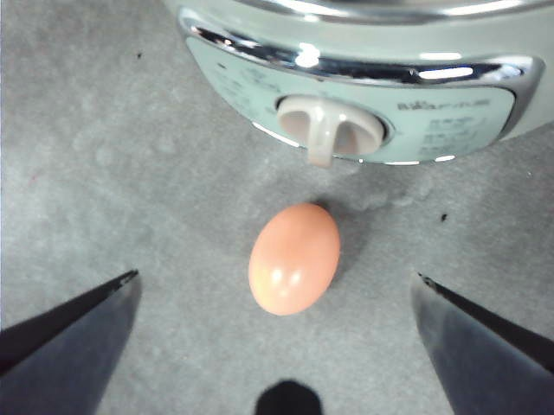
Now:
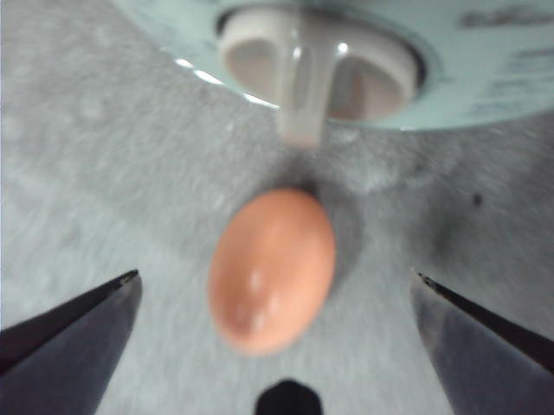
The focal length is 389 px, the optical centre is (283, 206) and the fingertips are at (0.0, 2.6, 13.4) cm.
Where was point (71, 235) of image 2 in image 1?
[144, 236]
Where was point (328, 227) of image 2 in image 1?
[335, 233]
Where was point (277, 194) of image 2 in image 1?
[301, 206]
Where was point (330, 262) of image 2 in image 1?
[335, 258]
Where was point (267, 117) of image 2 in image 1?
[293, 154]
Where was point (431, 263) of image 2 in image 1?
[411, 262]
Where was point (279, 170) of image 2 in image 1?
[301, 192]
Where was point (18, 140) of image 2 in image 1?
[108, 166]
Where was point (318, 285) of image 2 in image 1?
[326, 274]
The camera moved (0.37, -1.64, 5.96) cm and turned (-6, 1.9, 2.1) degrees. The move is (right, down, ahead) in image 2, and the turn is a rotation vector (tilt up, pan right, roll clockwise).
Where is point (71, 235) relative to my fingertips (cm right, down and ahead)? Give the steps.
Same point in image 1: (144, 236)
Lens distortion: small
Corrected for the turn = (144, 236) rotated by (6, -1.9, -2.1) degrees = (130, 201)
Disparity in x = 130 - 71 = 59 px
Pixels from centre = 130 - 283 = -153 px
Depth = (focal length * move right - pixels from centre * move ahead) / disparity = (389 * 0.37 - (-153) * 5.96) / 59 = (143.93 - (-911.88)) / 59 = 1055.81 / 59 = 17.9 cm
Right of the camera = (x - centre x) * depth / focal length = (71 - 283) * 17.9 / 389 = -9.8 cm
Down from the camera = (y - centre y) * depth / focal length = (235 - 206) * 17.9 / 389 = 1.3 cm
From the fingertips = (right, down, depth) - fingertips = (-9.8, 1.3, 17.9) - (0.0, 2.6, 13.4) = (-9.8, -1.3, 4.5) cm
Between the fingers? no
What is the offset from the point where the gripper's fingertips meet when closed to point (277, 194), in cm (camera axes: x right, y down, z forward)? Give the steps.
Same point in image 1: (301, 206)
Lens distortion: small
Corrected for the turn = (301, 206) rotated by (6, -1.9, -2.1) degrees = (287, 165)
Disparity in y = 165 - 194 = -29 px
Pixels from centre = 165 - 206 = -41 px
Depth = (focal length * move down - pixels from centre * move ahead) / disparity = (389 * (-1.64) - (-41) * 5.96) / (-29) = (-637.96 - (-244.36)) / (-29) = -393.6 / (-29) = 13.6 cm
Right of the camera = (x - centre x) * depth / focal length = (277 - 283) * 13.6 / 389 = -0.2 cm
Down from the camera = (y - centre y) * depth / focal length = (194 - 206) * 13.6 / 389 = -0.4 cm
From the fingertips = (right, down, depth) - fingertips = (-0.2, -0.4, 13.6) - (0.0, 2.6, 13.4) = (-0.2, -3.0, 0.2) cm
Between the fingers? no
